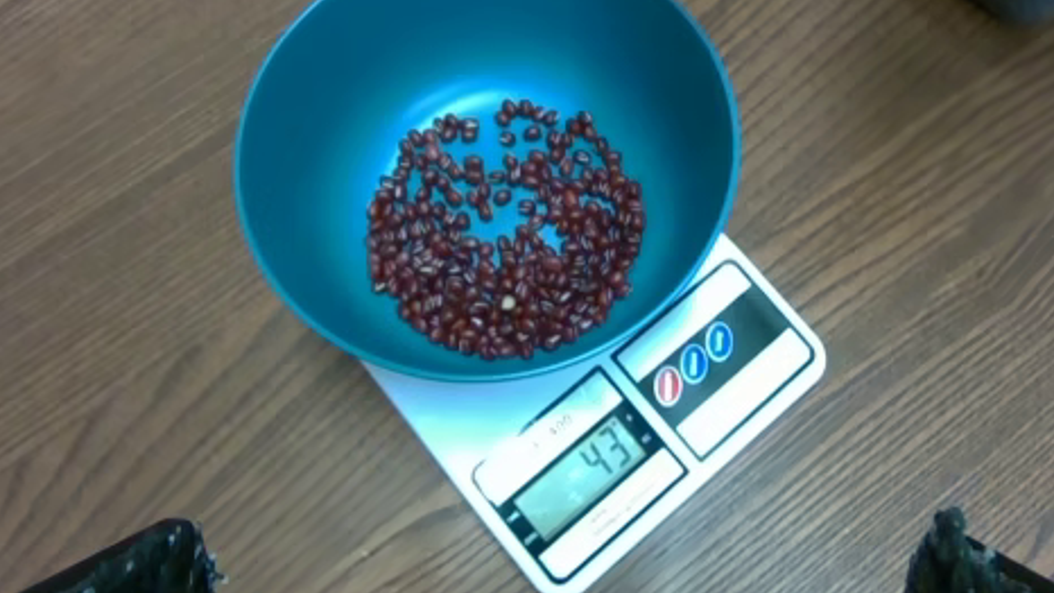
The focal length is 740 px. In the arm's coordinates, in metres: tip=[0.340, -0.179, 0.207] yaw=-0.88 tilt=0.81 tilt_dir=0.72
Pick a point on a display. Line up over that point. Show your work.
Display: pixel (602, 458)
Where the gripper would land: (580, 571)
Gap right in the picture ≈ 0.009 m
Gap up in the picture ≈ 0.043 m
Picture right, in the arm's axes = (cos(yaw), sin(yaw)) = (cos(-0.88), sin(-0.88)) = (0.637, -0.771)
Picture up, in the arm's axes = (-sin(yaw), cos(yaw)) = (0.771, 0.637)
Move = gap right · picture right + gap up · picture up = 0.009 · (0.637, -0.771) + 0.043 · (0.771, 0.637) = (0.039, 0.020) m
Target = tip + move = (0.340, -0.179) + (0.039, 0.020) = (0.379, -0.159) m
Distance to move = √(0.039² + 0.020²) = 0.044 m
Already lined up (within 0.02 m)? 0.044 ≥ 0.02, so no
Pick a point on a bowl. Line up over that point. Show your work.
Bowl: pixel (482, 19)
Where the gripper would land: (580, 571)
Gap right in the picture ≈ -0.040 m
Gap up in the picture ≈ 0.209 m
Picture right, in the arm's axes = (cos(yaw), sin(yaw)) = (cos(-0.88), sin(-0.88)) = (0.637, -0.771)
Picture up, in the arm's axes = (-sin(yaw), cos(yaw)) = (0.771, 0.637)
Move = gap right · picture right + gap up · picture up = -0.040 · (0.637, -0.771) + 0.209 · (0.771, 0.637) = (0.136, 0.164) m
Target = tip + move = (0.340, -0.179) + (0.136, 0.164) = (0.476, -0.015) m
Distance to move = √(0.136² + 0.164²) = 0.213 m
Already lined up (within 0.02 m)? 0.213 ≥ 0.02, so no
